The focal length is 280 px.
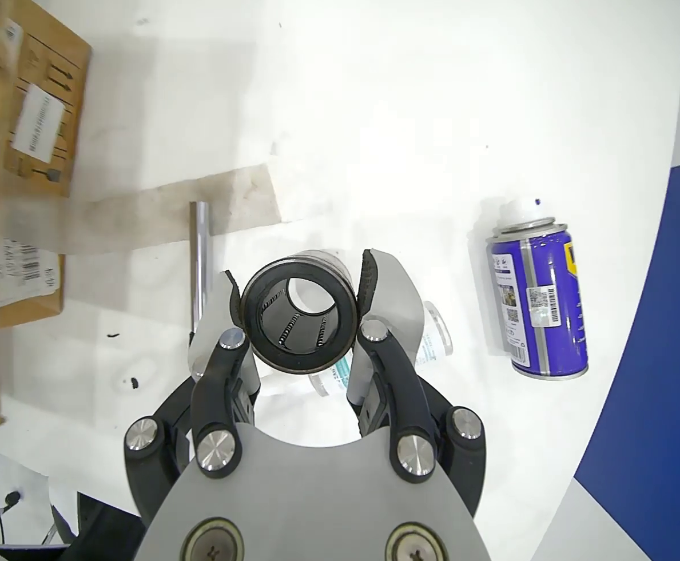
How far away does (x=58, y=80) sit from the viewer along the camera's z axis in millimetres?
172

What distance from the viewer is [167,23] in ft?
0.623

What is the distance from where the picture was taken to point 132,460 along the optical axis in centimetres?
6.2

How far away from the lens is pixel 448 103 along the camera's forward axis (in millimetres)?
192

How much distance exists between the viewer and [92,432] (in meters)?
0.241

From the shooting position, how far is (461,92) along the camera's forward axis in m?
0.190

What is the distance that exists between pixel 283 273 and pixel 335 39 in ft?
0.643

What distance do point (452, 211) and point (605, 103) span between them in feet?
0.488

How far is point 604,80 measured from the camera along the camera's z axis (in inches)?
7.32

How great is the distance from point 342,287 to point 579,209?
21.0 cm

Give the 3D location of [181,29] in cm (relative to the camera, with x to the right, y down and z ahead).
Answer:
(-12.7, -20.0, 19.1)

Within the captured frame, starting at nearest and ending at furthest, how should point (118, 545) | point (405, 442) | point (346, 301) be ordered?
point (405, 442)
point (346, 301)
point (118, 545)

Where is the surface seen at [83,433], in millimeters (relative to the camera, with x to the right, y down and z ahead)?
(-242, 146, 242)

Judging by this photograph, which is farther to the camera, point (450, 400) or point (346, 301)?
point (450, 400)

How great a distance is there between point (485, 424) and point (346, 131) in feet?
0.827

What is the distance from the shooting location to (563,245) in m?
0.159

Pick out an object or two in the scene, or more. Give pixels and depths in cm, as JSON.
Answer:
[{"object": "white table", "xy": [434, 87], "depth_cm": 19.0}]

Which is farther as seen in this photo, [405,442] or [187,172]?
[187,172]
